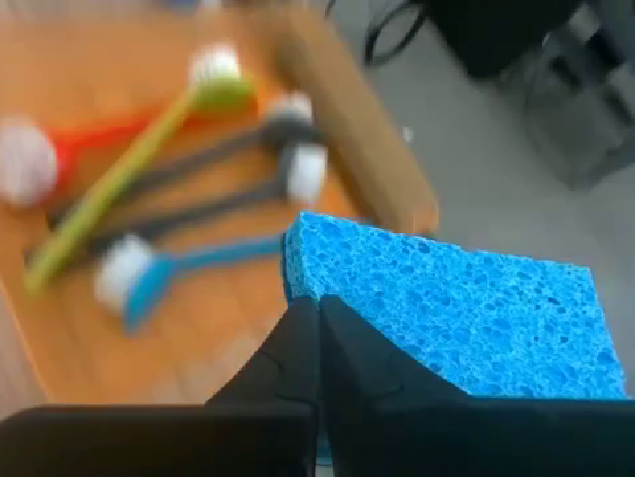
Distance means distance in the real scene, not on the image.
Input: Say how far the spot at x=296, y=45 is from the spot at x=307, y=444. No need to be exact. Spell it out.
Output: thirty-three centimetres
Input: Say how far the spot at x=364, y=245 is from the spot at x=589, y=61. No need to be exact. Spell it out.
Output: two hundred ninety-four centimetres
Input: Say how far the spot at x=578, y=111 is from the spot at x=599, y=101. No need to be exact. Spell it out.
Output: fifteen centimetres
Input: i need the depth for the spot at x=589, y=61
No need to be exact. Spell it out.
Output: two hundred forty-nine centimetres
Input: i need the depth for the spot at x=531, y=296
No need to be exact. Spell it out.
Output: thirteen centimetres
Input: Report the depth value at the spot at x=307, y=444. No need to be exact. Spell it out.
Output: four centimetres
